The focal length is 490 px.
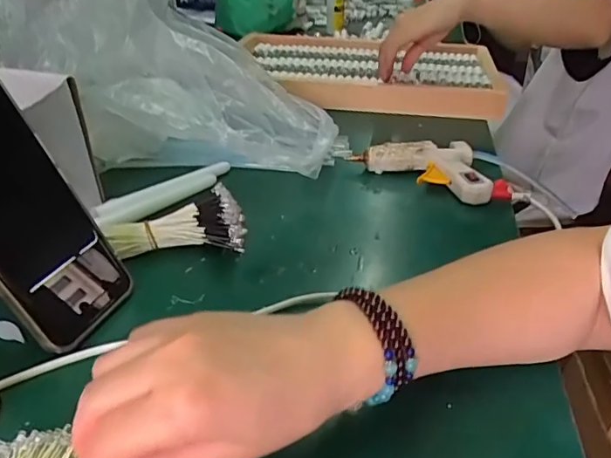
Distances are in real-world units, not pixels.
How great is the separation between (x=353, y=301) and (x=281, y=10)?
3.135 ft

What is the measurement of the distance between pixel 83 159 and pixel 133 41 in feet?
0.447

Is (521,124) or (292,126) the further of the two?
(521,124)

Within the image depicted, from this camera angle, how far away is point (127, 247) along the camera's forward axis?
403 mm

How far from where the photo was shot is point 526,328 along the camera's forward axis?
28.9 cm

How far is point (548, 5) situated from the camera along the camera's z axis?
648mm

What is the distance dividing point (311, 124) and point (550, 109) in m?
0.649

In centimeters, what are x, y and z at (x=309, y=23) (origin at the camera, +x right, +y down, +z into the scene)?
(1.3, -47.7, 116.5)

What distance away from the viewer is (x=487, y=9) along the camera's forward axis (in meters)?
0.626

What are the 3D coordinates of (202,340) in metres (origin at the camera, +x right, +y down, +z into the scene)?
(-0.041, 0.046, 0.199)

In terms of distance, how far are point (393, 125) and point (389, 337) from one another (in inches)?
21.35

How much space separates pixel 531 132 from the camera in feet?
3.335

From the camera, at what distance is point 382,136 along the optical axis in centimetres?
73.7

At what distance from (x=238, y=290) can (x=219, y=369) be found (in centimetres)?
19.3

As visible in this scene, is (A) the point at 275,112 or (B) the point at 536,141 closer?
(A) the point at 275,112

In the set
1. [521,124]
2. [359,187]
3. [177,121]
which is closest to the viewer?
[177,121]

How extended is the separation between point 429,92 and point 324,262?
38.1 centimetres

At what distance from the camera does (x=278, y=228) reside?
1.462 feet

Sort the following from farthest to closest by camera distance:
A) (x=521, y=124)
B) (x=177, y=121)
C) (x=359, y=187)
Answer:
(x=521, y=124) → (x=359, y=187) → (x=177, y=121)

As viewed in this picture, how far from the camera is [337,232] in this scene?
43.2cm

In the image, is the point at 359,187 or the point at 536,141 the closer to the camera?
the point at 359,187

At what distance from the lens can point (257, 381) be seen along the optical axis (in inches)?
7.70

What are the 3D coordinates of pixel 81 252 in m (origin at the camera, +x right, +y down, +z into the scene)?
(-0.151, 0.017, 0.342)
